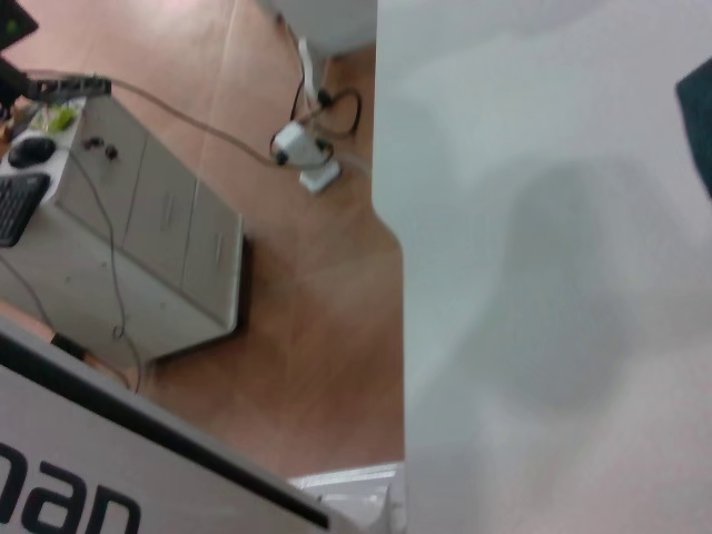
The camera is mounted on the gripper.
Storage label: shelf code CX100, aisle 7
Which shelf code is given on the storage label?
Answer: CX100
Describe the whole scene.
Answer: A pale, smooth surface fills the right side, with a dark object just showing at the right edge. On the left, a light-coloured drawer unit stands on a reddish-brown floor with a keyboard and mouse on top. Cables trail across the floor, and a white panel with dark lettering shows at the bottom left.
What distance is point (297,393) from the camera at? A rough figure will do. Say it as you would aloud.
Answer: one hundred thirty-seven centimetres
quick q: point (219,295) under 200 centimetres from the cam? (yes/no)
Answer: yes
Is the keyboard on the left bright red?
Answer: No, it's black.
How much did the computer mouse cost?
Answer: The photo can't show its price.
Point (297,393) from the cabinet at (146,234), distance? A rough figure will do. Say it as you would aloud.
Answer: forty-five centimetres
